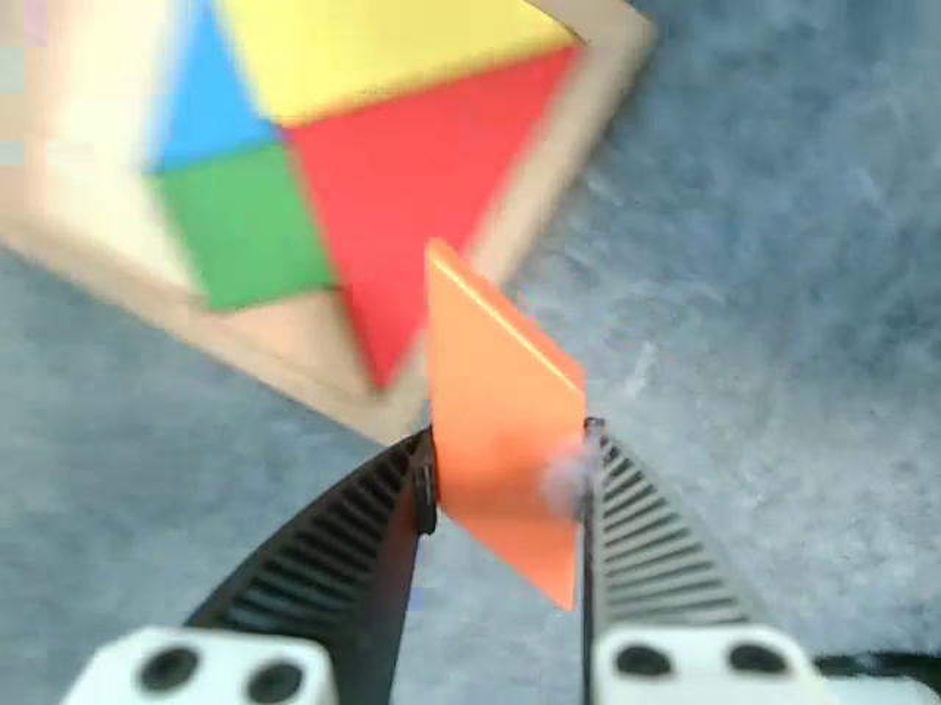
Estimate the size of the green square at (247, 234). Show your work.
Physical size: about 3.4 cm
Endpoints: (220, 158), (270, 299)
Apparent size = sqrt((270 - 220)^2 + (299 - 158)^2) = 150 px
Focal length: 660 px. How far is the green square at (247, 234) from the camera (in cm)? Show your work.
Depth = focal length * physical size / apparent size = 660 * 3.4 / 150 = 15.0 cm
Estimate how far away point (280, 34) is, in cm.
13.9
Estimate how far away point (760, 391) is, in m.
0.177
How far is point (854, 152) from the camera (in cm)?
15.0
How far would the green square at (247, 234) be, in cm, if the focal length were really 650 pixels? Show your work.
Depth = focal length * physical size / apparent size = 650 * 3.4 / 150 = 14.7 cm
